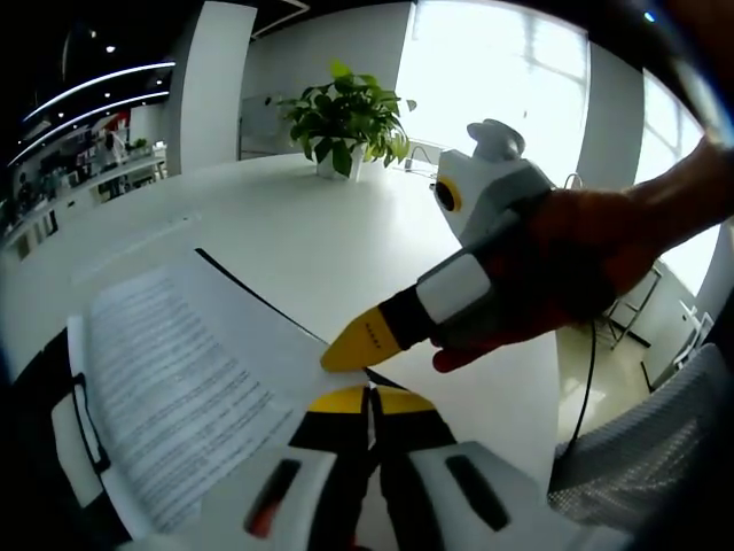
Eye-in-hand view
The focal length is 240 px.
Distance of pixel (555, 378) relative to pixel (190, 302)? (in mm) Answer in JSON.
Answer:
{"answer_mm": 360}
How far from the camera would you say pixel (237, 141) is? (in mm) Answer in JSON.
Answer:
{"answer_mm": 2485}
Give me the range from the camera to pixel (231, 380). (in mm) Answer in JSON.
Answer:
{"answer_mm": 130}
How far is pixel (509, 136) from where the picture was taken? (in mm) Answer in JSON.
Answer:
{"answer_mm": 120}
Estimate how far from the lens pixel (190, 302) is. (in mm) Answer in JSON.
Answer:
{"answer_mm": 182}
how far is pixel (169, 208) from pixel (231, 380) in real life
(in mm) Answer in JSON.
Answer:
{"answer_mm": 488}
Tell me which of pixel (169, 208) and pixel (293, 91) is more distant from the lens. Answer in JSON.
Answer:
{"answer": "pixel (293, 91)"}
how far away is pixel (555, 378) from the camera in this shot
(in mm) Answer in JSON.
Answer:
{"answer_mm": 170}
